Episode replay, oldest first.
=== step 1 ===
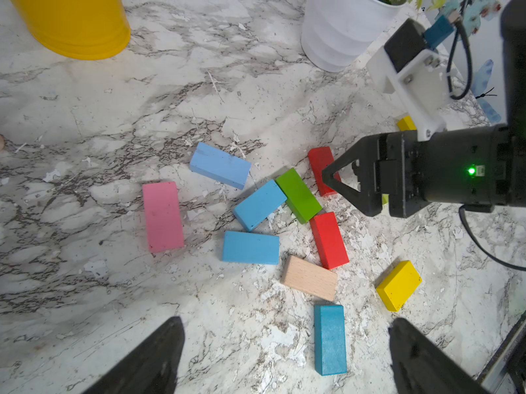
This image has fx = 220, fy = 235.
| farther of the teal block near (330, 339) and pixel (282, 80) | pixel (282, 80) |
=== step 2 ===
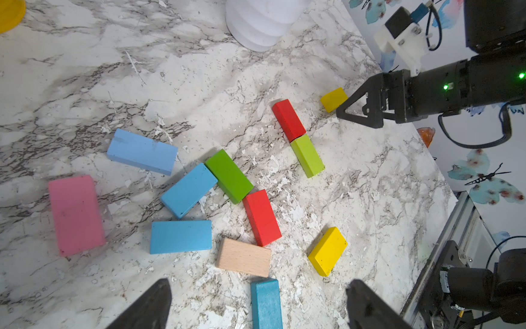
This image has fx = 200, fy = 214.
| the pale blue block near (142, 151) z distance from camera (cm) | 20.6 |
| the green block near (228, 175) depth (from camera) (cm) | 24.3 |
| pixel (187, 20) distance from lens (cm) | 31.0 |
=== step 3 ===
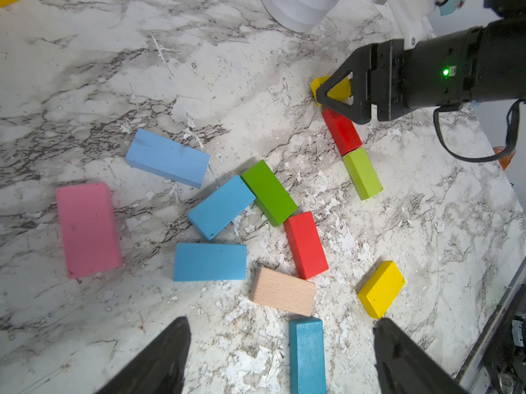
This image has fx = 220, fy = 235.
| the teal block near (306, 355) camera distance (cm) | 19.6 |
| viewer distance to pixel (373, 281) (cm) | 24.4 |
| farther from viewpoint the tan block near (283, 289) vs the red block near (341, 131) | red block |
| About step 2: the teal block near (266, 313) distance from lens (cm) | 21.4 |
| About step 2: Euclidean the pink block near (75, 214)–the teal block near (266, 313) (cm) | 20.3 |
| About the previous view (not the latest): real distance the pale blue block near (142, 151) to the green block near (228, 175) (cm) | 9.4 |
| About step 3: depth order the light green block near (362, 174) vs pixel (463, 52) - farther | light green block near (362, 174) |
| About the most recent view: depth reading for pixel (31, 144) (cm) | 18.1 |
